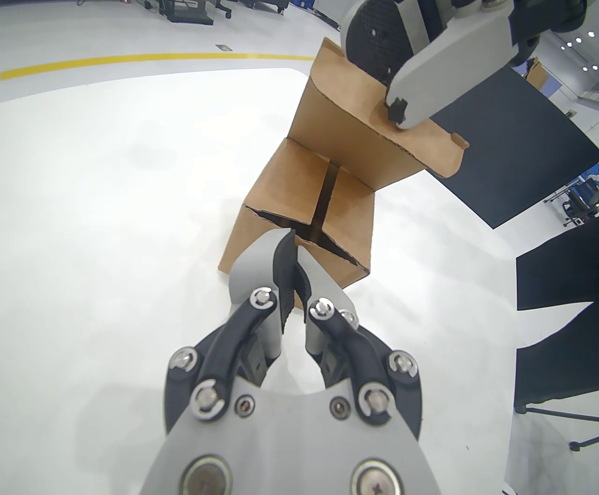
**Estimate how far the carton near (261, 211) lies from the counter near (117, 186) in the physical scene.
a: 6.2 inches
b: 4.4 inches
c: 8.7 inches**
a

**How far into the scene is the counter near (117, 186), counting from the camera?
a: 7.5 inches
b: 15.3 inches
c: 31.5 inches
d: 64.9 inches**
a

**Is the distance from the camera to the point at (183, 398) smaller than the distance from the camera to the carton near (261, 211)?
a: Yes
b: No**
a

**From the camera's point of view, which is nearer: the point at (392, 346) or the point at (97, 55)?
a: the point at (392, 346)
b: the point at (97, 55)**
a

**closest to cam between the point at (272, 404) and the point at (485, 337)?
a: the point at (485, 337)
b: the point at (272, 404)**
b

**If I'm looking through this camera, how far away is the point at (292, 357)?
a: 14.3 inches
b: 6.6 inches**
b

